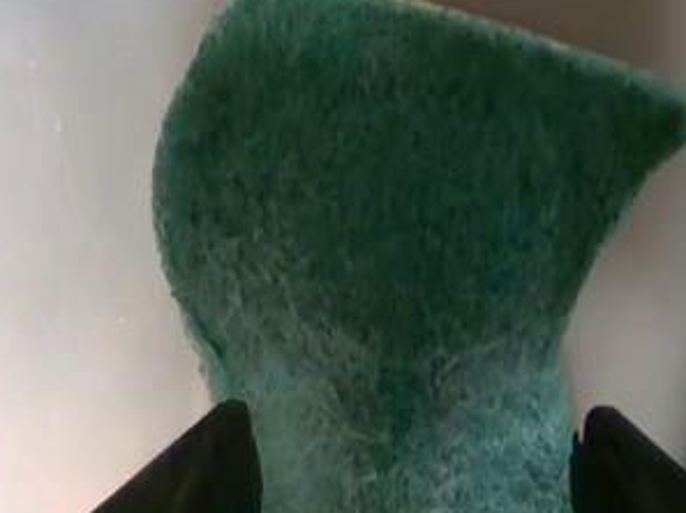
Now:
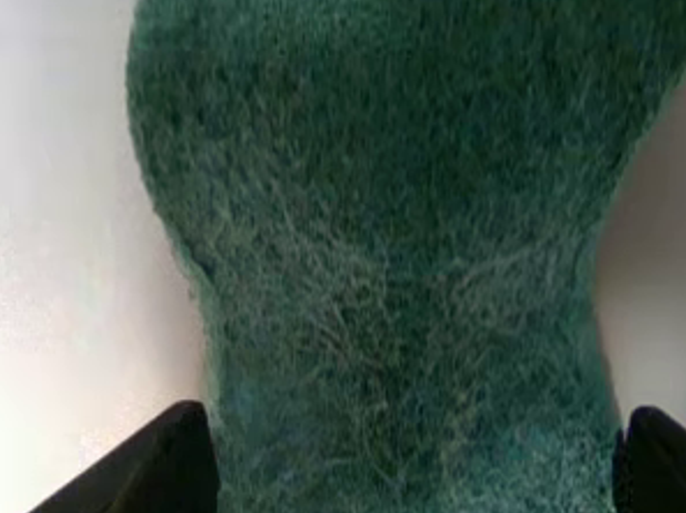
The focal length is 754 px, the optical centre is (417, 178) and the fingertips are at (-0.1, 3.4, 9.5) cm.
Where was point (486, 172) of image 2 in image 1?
[467, 273]
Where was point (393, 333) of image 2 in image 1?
[382, 412]
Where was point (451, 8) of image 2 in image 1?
[440, 131]
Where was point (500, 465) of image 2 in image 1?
out of view
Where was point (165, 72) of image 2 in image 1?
[187, 178]
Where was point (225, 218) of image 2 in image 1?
[236, 304]
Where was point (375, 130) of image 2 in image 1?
[372, 236]
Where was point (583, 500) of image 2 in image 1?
out of view
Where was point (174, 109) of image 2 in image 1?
[194, 210]
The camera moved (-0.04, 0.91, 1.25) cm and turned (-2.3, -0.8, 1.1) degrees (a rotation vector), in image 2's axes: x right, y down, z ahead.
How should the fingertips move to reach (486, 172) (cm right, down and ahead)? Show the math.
Match in image 1: (467, 273)
Lens distortion: small
Corrected for the turn = (467, 273) rotated by (2.3, 0.8, -1.1) degrees = (479, 241)
Shift in y = 241 − 172 = 69 px
Pixels from centre = 241 − 178 = 63 px
Depth = (focal length × move down − pixels from centre × move ahead) / shift = (754 × 0.91 − 63 × 1.25) / 69 = (686.14 − 78.75) / 69 = 607.39 / 69 = 8.8 cm
Right of the camera = (x − centre x) × depth / focal length = (486 − 417) × 8.8 / 754 = 0.8 cm
Down from the camera = (y − centre y) × depth / focal length = (172 − 178) × 8.8 / 754 = -0.1 cm
Offset = (right, down, depth) − fingertips = (0.8, -0.1, 8.8) − (-0.1, 3.4, 9.5) = (0.9, -3.5, -0.7) cm
Between the fingers? no
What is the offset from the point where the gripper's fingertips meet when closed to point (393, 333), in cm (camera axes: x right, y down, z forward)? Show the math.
Match in image 1: (382, 412)
Lens distortion: small
Corrected for the turn = (382, 412) rotated by (2.3, 0.8, -1.1) degrees = (397, 380)
Shift in y = 380 − 333 = 47 px
Pixels from centre = 380 − 178 = 202 px
Depth = (focal length × move down − pixels from centre × move ahead) / shift = (754 × 0.91 − 202 × 1.25) / 47 = (686.14 − 252.5) / 47 = 433.64 / 47 = 9.2 cm
Right of the camera = (x − centre x) × depth / focal length = (393 − 417) × 9.2 / 754 = -0.3 cm
Down from the camera = (y − centre y) × depth / focal length = (333 − 178) × 9.2 / 754 = 1.9 cm
Offset = (right, down, depth) − fingertips = (-0.3, 1.9, 9.2) − (-0.1, 3.4, 9.5) = (-0.2, -1.5, -0.3) cm
Between the fingers? maybe
